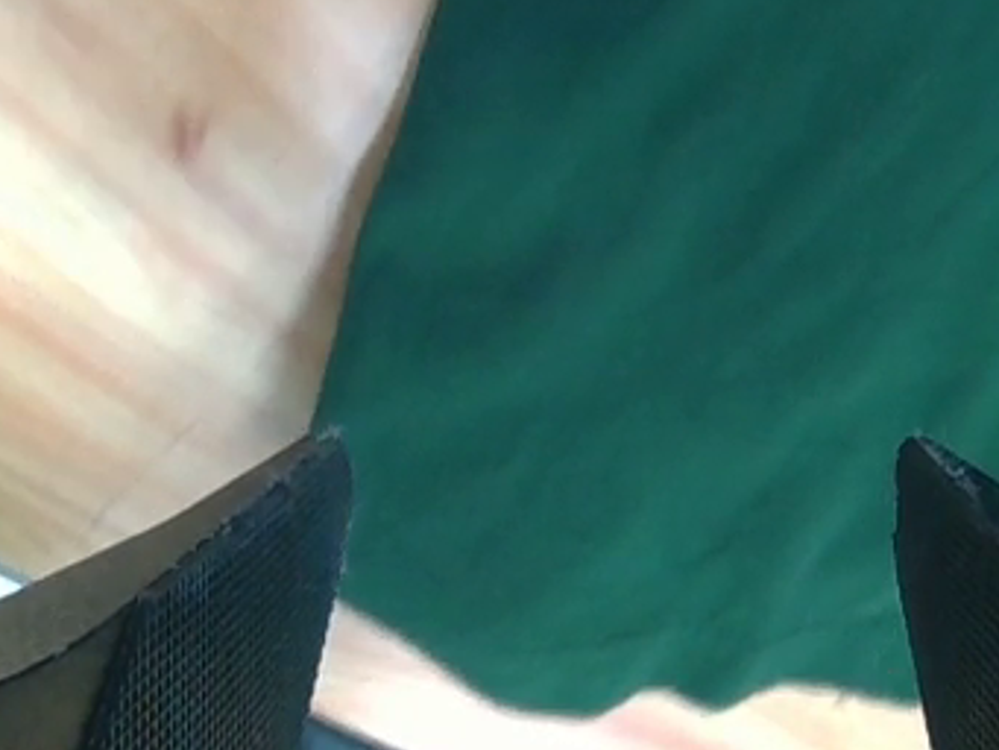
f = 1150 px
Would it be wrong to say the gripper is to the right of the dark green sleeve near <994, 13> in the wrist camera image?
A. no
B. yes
B.

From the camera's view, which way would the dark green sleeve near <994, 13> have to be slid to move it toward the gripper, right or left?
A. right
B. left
B.

